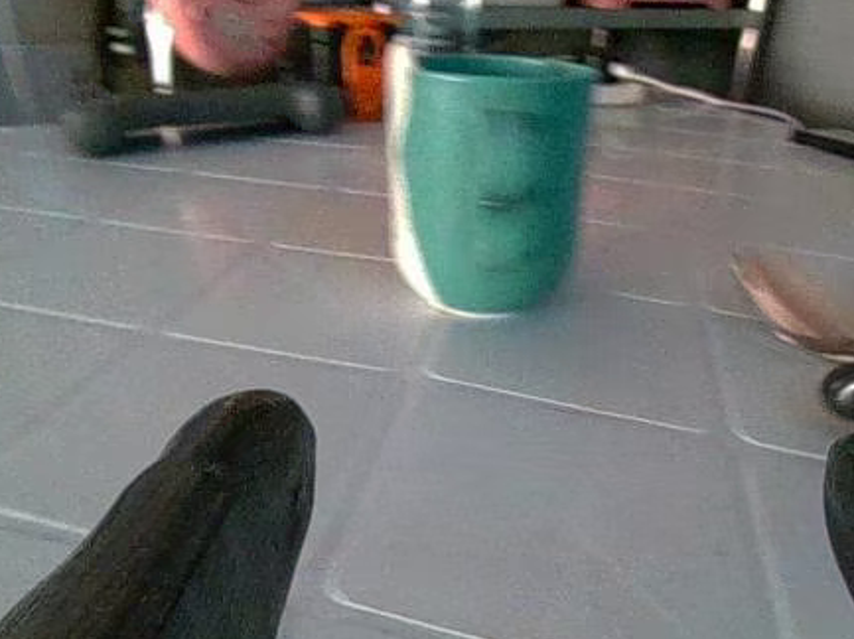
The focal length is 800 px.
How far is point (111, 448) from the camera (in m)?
0.233
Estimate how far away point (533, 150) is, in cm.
27.7
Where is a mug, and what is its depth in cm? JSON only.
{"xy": [488, 131], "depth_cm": 26.9}
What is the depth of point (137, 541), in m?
0.067
